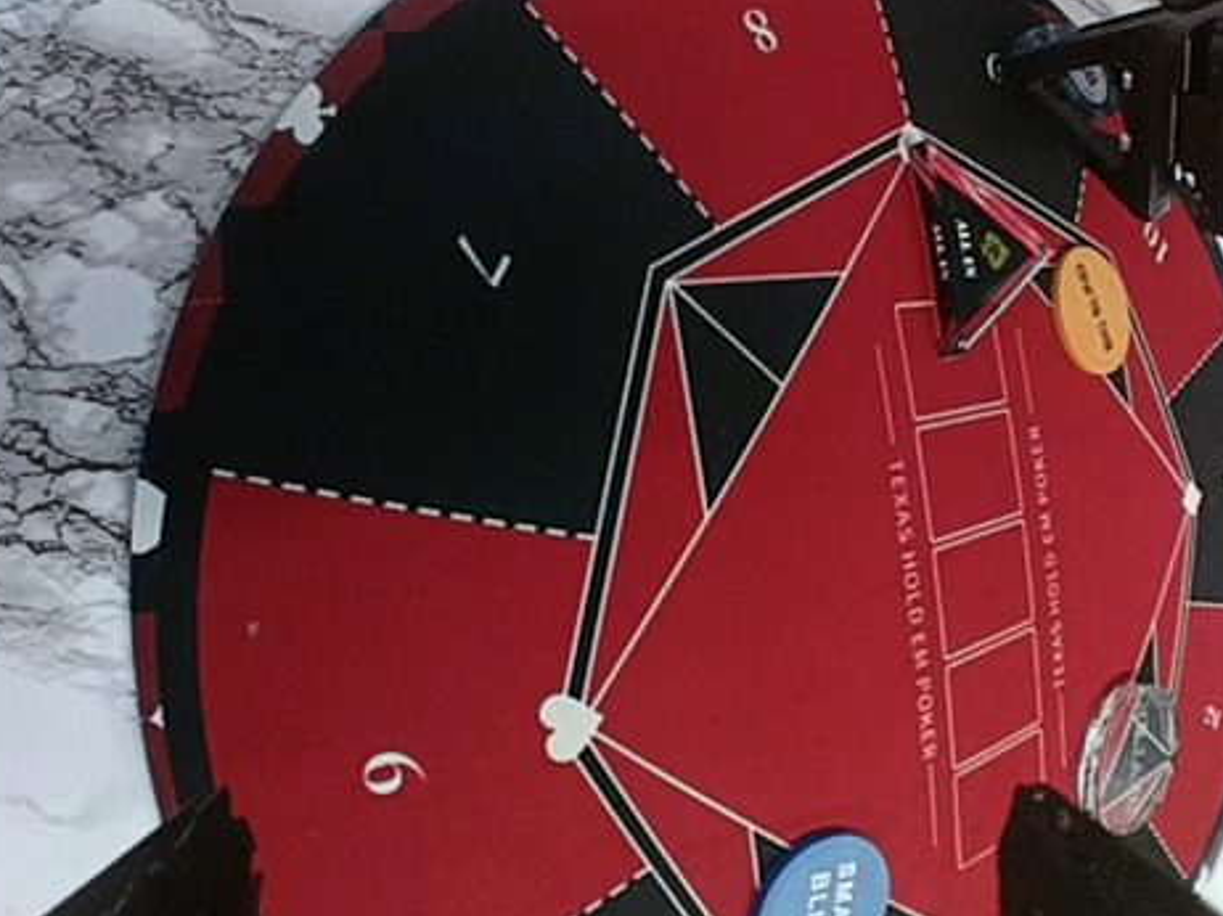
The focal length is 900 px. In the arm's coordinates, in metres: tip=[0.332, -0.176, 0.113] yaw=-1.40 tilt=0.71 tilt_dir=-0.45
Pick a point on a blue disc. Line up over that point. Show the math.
Blue disc: at (824, 898)
Spot straight below the gripper: (413, 689)
Offset right in the picture: about 0.112 m
Offset up in the picture: about -0.075 m
Picture right, in the arm's axes = (cos(yaw), sin(yaw)) = (cos(-1.40), sin(-1.40)) = (0.170, -0.985)
Picture up, in the arm's axes = (-sin(yaw), cos(yaw)) = (0.985, 0.170)
Move = offset right * picture right + offset up * picture up = 0.112 * (0.170, -0.985) + (-0.075) * (0.985, 0.170) = (-0.055, -0.123) m
Target = tip + move = (0.332, -0.176) + (-0.055, -0.123) = (0.277, -0.299) m
Length of the move = sqrt((-0.055)^2 + (-0.123)^2) = 0.135 m
Lined up to begin with (within 0.02 m)? 0.135 >= 0.02, so no
